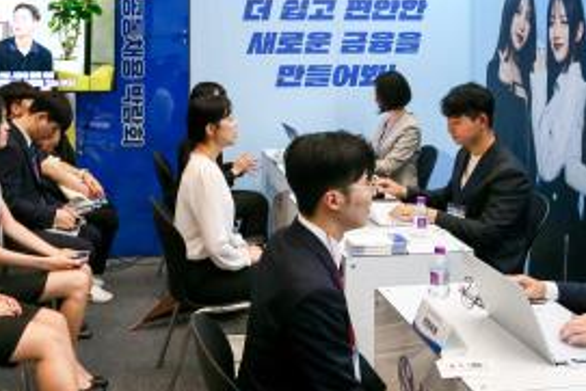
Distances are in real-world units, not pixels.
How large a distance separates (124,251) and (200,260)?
2.86 m

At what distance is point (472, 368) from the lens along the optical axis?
226cm

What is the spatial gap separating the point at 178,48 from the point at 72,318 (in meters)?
2.81

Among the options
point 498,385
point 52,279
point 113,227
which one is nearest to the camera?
point 498,385

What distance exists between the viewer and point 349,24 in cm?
684

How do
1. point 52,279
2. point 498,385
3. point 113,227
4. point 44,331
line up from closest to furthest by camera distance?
point 498,385 < point 44,331 < point 52,279 < point 113,227

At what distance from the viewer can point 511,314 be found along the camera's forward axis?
2480mm

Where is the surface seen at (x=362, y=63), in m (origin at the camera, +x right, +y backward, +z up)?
(0.45, -6.88, 0.86)

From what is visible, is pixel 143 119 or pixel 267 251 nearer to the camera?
pixel 267 251

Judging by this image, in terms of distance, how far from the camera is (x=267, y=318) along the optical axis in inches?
93.0

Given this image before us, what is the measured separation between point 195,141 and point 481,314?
7.49ft

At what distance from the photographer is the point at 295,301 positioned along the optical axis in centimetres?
231

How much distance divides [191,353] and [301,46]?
8.84 feet

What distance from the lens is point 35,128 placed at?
519 centimetres

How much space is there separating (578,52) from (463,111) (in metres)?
1.49

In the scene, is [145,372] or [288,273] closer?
[288,273]

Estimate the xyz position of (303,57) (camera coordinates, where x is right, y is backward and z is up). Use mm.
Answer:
(67, -6826, 896)

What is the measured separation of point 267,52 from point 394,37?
847 millimetres

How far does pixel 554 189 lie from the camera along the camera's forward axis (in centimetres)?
578

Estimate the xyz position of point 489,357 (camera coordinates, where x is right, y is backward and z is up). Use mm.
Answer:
(451, -2337, -372)

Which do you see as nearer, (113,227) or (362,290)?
(362,290)

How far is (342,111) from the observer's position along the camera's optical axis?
6921 mm

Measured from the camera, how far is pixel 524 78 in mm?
6205
